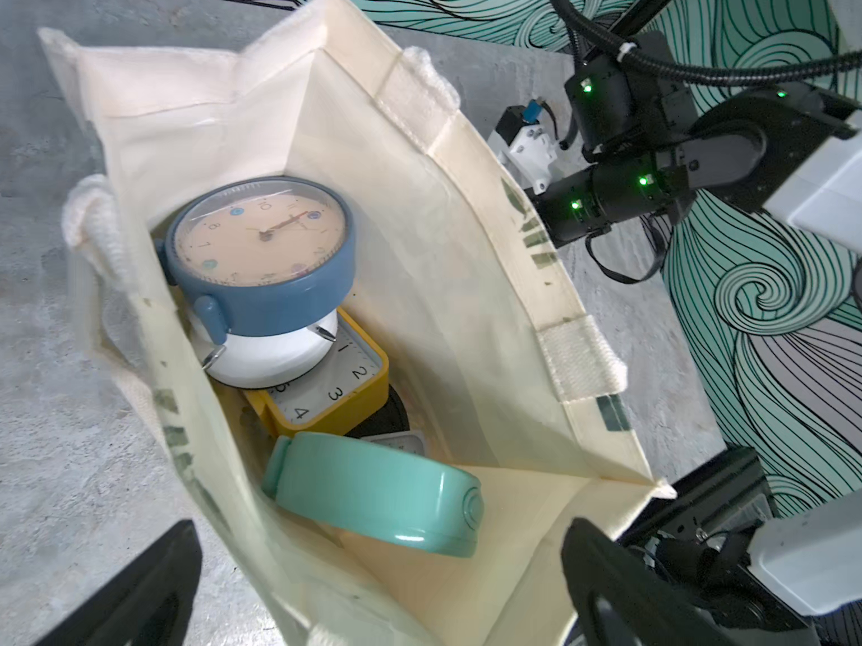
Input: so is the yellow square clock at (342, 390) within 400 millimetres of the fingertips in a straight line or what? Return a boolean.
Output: true
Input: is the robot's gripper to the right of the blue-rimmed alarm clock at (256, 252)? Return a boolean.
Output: true
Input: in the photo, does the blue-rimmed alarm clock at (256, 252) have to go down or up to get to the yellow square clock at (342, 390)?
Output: down
